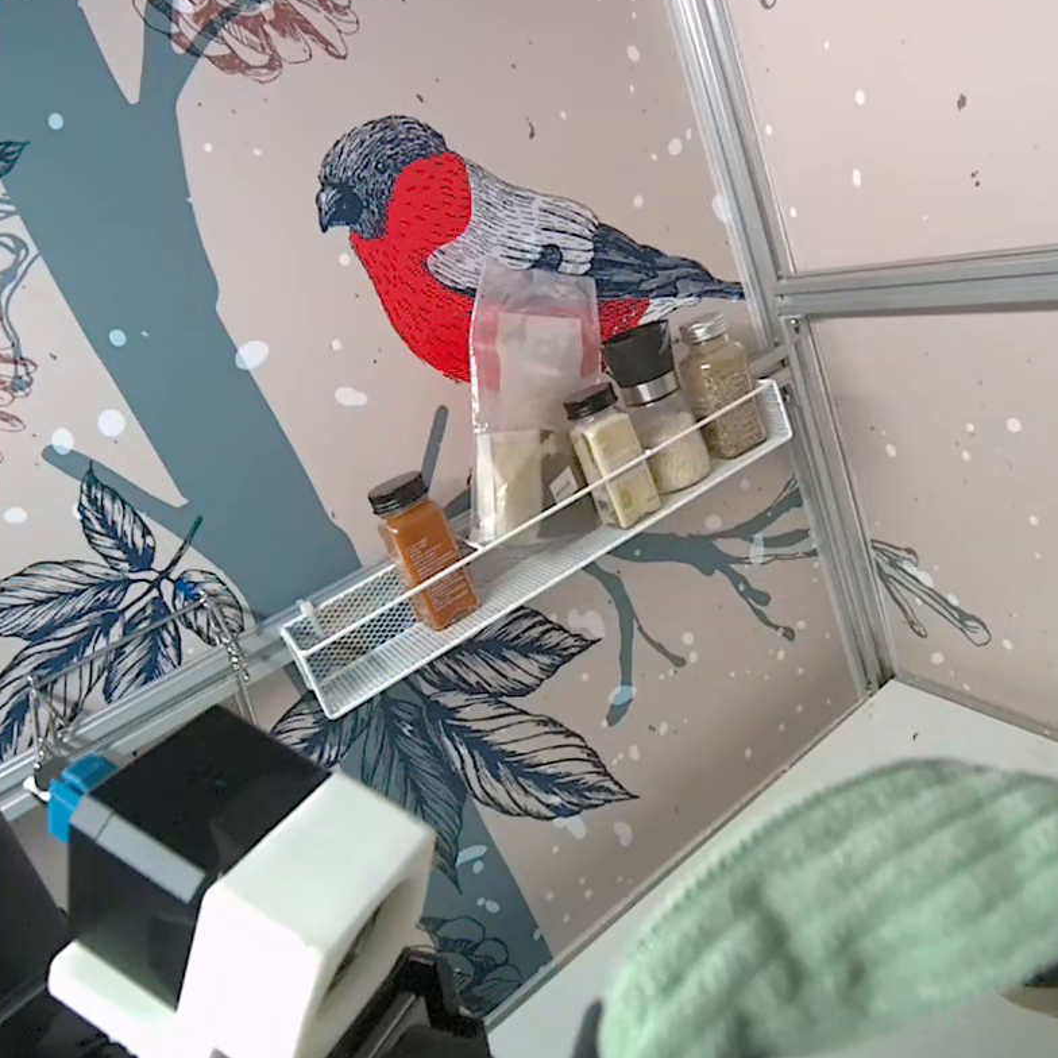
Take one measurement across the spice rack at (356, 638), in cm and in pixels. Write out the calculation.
Physical size ≈ 45.2 cm
Edges: (299, 668), (791, 422)
Size in the image = sqrt((791 - 299)^2 + (668 - 422)^2) = 550 px
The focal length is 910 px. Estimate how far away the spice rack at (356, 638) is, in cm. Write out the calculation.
Distance from the camera = focal length * physical size / size in the image = 910 * 45.2 / 550 = 74.8 cm
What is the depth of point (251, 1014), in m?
0.132
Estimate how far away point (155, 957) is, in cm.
13.8
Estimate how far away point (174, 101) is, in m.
0.626
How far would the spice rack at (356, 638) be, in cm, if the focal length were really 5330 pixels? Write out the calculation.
Distance from the camera = focal length * physical size / size in the image = 5330 * 45.2 / 550 = 438.0 cm
